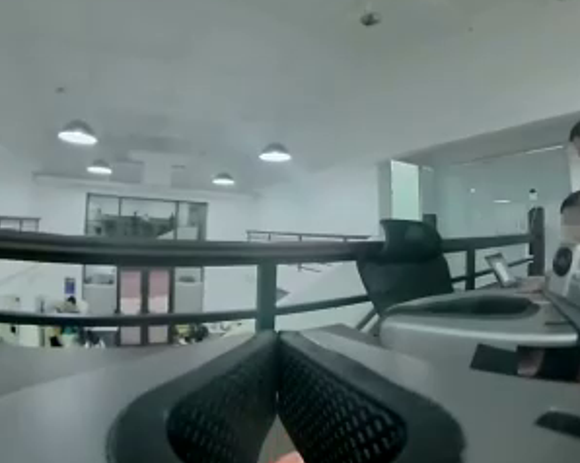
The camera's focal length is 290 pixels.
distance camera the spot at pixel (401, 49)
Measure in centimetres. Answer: 359 centimetres.
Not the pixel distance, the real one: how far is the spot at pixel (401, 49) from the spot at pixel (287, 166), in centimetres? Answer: 332 centimetres.
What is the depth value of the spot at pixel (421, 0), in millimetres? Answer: 2616 millimetres.
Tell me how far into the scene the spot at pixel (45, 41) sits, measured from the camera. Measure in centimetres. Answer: 277 centimetres.
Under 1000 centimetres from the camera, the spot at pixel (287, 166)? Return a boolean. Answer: True
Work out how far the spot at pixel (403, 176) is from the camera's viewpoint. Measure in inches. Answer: 211 inches.
